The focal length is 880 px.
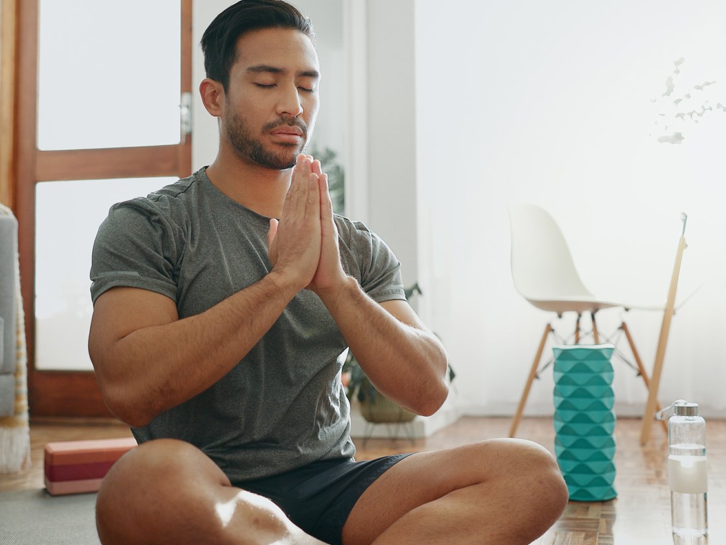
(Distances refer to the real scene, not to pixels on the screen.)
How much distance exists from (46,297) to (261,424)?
11.1 feet

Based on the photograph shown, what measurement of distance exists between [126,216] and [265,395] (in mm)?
340

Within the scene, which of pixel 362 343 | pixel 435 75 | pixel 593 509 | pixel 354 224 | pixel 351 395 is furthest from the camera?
pixel 435 75

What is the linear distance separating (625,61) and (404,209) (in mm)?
1398

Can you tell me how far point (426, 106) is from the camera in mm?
4085

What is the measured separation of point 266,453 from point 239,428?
2.1 inches

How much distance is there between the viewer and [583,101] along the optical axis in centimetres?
427

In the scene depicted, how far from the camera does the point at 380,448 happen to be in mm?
3304

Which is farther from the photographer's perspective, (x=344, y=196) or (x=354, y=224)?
(x=344, y=196)

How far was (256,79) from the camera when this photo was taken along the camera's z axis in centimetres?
142

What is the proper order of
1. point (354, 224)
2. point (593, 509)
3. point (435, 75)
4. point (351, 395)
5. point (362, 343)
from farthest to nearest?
1. point (435, 75)
2. point (351, 395)
3. point (593, 509)
4. point (354, 224)
5. point (362, 343)

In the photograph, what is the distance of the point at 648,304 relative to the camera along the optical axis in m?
3.64

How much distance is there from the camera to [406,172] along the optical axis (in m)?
3.82

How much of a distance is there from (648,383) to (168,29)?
2811 mm

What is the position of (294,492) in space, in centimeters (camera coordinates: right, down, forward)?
(-10, 33, 131)

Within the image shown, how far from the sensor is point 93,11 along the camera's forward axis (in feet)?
14.6

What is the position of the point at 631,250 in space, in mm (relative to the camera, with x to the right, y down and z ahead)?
(1286, -105, 4180)

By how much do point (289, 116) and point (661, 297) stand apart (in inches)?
124

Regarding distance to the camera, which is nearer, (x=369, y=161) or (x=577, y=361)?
(x=577, y=361)

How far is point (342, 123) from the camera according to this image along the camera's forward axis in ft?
13.2

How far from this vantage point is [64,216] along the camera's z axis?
14.4ft

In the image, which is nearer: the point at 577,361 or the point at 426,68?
the point at 577,361

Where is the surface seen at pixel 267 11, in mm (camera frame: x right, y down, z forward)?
(-156, -427, 1436)
